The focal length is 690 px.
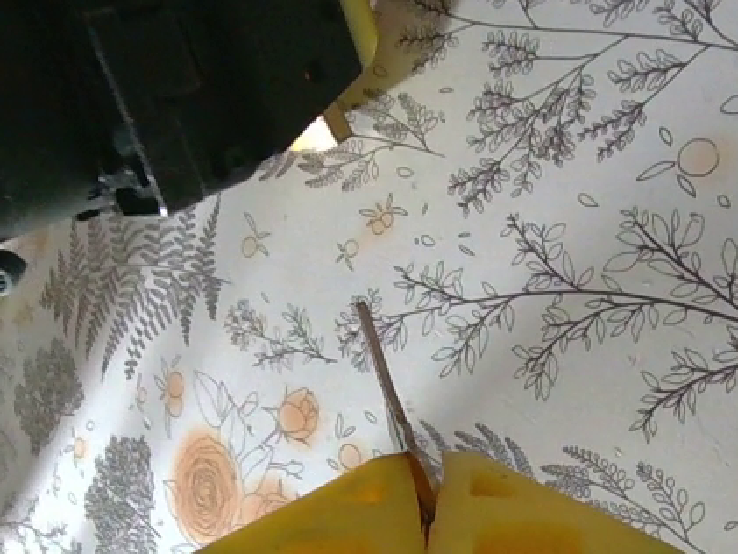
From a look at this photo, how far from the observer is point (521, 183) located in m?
0.180

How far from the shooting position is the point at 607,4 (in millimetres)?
166

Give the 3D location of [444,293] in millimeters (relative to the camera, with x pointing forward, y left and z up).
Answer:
(194, -21, -5)

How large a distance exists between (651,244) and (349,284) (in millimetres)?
97

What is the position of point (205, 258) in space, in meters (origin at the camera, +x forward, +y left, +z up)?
(0.274, 0.064, 0.008)

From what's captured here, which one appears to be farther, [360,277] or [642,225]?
[360,277]

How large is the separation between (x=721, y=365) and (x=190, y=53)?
0.130 metres

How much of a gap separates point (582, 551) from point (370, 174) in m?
0.163

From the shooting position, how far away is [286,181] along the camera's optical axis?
0.245m

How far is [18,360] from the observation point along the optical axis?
0.381 metres

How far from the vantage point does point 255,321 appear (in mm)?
250

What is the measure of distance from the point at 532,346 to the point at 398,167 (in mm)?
71

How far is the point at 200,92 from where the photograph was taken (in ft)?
0.486

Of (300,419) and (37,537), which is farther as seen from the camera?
(37,537)

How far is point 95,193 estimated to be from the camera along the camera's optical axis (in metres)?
0.161

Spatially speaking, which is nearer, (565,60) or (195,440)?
(565,60)

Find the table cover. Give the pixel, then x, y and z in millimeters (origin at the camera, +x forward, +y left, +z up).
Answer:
(691, 78), at (151, -75, 46)

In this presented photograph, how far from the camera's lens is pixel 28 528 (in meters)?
0.353

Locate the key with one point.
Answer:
[384, 376]
